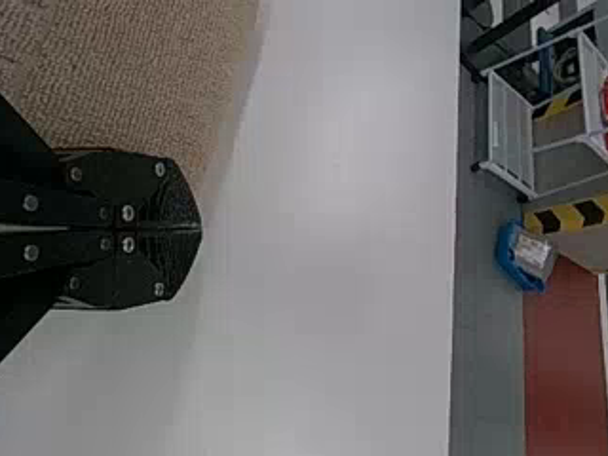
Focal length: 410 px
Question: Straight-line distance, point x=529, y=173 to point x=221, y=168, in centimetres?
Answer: 207.8

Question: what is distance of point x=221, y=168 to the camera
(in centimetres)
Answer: 24.3

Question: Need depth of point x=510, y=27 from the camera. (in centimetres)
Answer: 186.1

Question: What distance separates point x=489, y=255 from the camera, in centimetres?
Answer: 176.9

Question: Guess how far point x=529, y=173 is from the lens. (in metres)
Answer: 1.949

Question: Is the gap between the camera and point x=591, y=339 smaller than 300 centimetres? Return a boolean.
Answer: True

